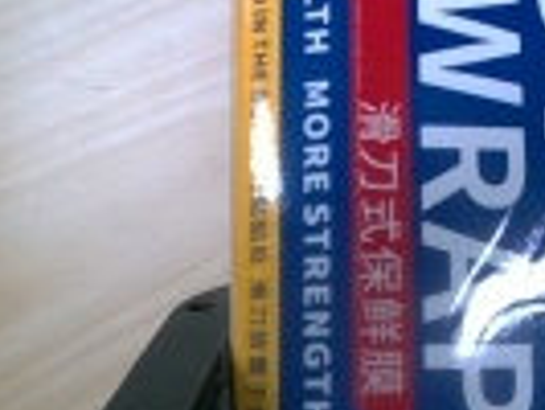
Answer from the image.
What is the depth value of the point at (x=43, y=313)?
Roughly 236 mm.
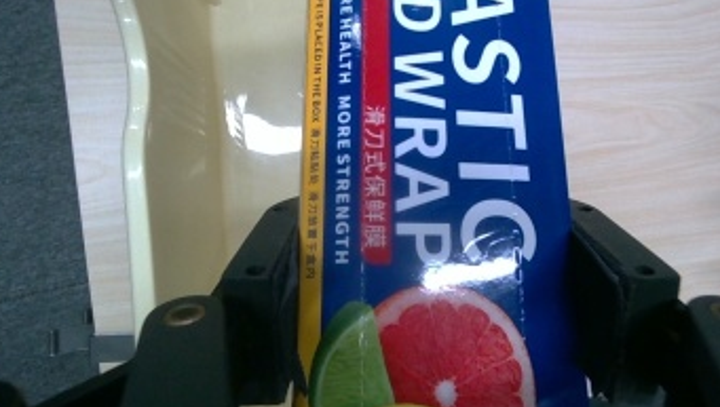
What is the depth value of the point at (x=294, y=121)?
Roughly 373 mm.
